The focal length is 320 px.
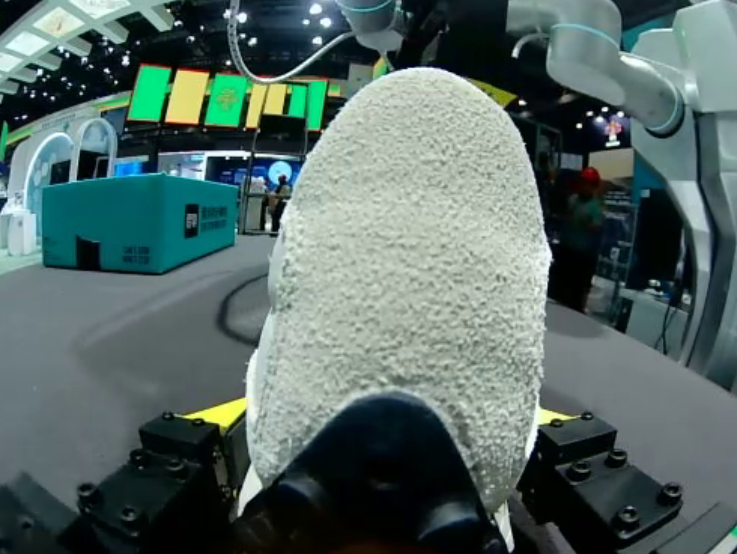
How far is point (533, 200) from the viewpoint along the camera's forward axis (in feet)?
0.21

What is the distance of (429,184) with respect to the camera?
0.06 meters

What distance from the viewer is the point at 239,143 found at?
4.93 metres

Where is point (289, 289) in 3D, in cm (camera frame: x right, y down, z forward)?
(-1.6, 0.2, 6.3)

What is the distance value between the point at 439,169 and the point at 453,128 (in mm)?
11

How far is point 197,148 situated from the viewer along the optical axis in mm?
4688

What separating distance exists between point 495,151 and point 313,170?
4.1 centimetres

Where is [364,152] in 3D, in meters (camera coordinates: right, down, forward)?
(-0.001, -0.027, 0.066)

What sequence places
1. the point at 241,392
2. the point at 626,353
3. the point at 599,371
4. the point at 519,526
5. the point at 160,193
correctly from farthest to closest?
the point at 160,193, the point at 626,353, the point at 599,371, the point at 241,392, the point at 519,526

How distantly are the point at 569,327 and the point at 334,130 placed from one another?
1.243 feet

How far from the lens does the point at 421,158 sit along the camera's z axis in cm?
6.4

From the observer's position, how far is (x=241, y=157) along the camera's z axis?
4.97m

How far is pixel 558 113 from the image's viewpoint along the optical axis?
3.81 m

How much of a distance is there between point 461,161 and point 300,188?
1.40 inches

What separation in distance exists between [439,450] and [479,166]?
5.8 cm

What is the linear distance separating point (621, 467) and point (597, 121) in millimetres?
5355

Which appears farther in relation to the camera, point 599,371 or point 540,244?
point 599,371

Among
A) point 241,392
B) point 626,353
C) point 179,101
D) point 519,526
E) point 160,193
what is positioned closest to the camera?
point 519,526

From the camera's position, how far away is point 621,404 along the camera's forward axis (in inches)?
6.12

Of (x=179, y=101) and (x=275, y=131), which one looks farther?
(x=179, y=101)

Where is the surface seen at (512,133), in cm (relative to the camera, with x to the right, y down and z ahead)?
(3.4, -3.5, 6.6)

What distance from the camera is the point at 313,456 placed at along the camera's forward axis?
0.05 meters

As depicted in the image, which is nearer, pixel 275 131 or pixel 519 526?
pixel 519 526
